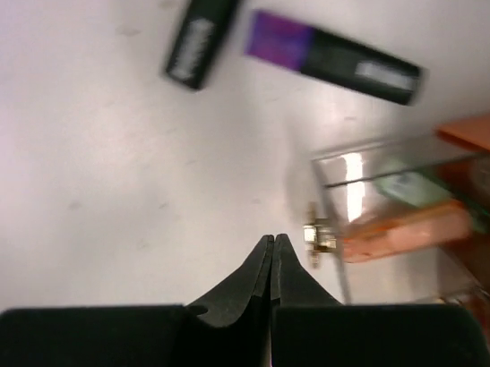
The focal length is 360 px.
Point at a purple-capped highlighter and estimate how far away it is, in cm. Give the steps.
Location: (297, 46)
Opposite edges: (252, 32), (418, 87)
Size in pixels = √((418 - 252)² + (87 - 32)²) = 175 px
Actual size ≈ 10.0 cm
Distance from the camera = focal length · actual size / size in pixels = 360 · 10.0 / 175 = 20.6 cm
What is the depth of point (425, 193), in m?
0.23
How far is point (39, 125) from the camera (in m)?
0.22
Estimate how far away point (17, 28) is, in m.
0.20
